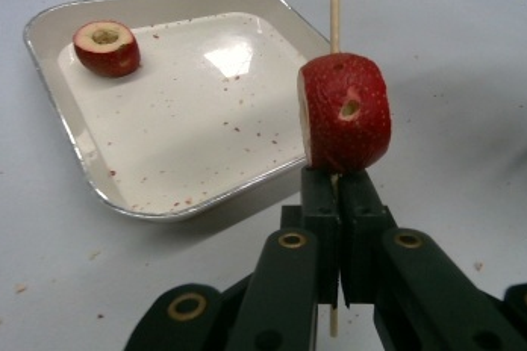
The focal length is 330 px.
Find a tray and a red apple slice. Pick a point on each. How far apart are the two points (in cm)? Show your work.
Tray: at (164, 205), depth ≈ 13.8 cm
Red apple slice: at (347, 123), depth ≈ 7.3 cm
Gap across the image ≈ 7.2 cm
Depth gap = 13.8 − 7.3 = 6.5 cm
Total distance = √(gap across the image² + depth gap²) = √(7.2² + 6.5²) = 9.7 cm
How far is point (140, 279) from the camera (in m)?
0.122
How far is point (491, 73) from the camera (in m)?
0.262
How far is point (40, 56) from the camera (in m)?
0.160
